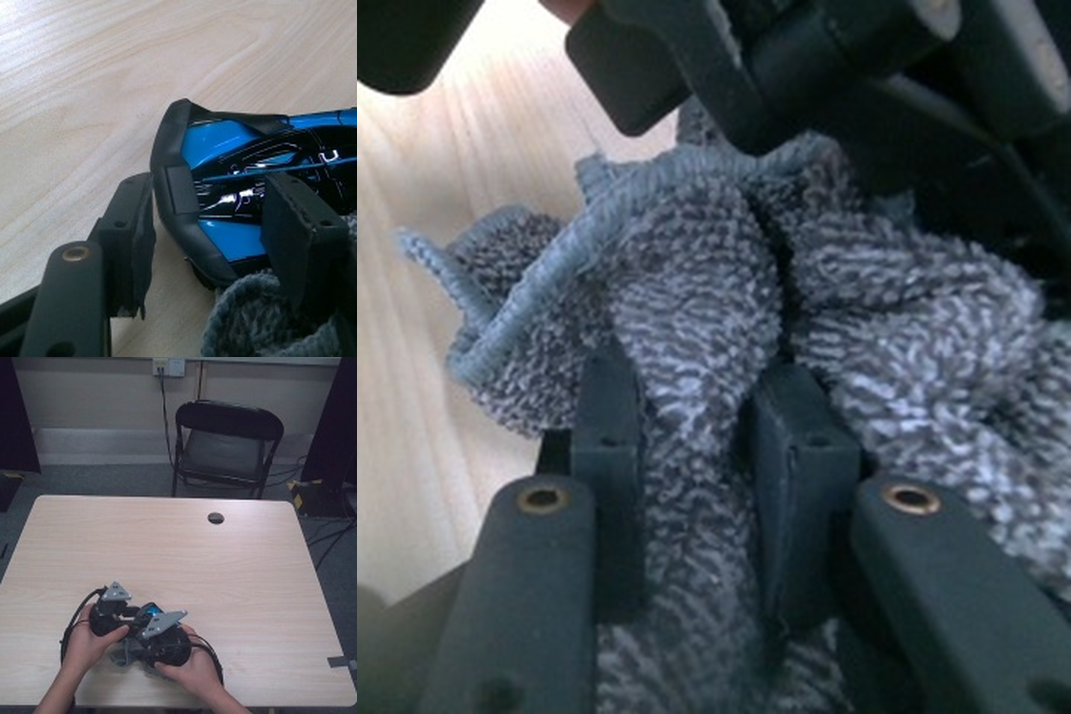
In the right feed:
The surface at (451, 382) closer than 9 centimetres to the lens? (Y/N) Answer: N
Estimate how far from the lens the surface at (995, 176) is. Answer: 7.5 centimetres
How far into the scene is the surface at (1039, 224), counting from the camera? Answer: 7.9 centimetres
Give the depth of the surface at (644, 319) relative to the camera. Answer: 8.9 centimetres
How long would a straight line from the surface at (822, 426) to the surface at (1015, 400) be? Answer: 2.2 centimetres
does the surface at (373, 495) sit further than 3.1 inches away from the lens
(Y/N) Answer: Y
